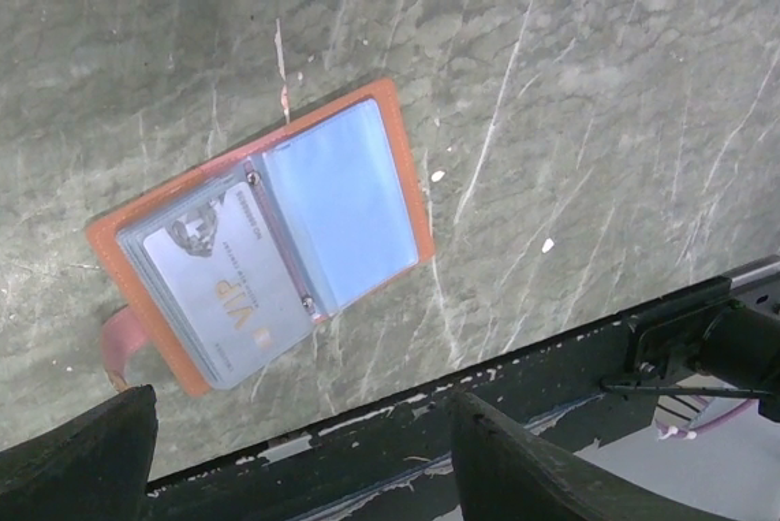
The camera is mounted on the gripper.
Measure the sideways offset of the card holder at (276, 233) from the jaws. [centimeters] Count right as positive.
-1.9
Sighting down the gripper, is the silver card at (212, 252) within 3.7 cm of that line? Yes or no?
No
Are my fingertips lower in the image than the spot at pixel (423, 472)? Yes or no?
No
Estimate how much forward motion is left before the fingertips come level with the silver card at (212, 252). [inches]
4.6
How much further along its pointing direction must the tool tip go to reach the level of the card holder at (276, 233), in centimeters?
13.6
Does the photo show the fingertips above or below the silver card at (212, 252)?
Below
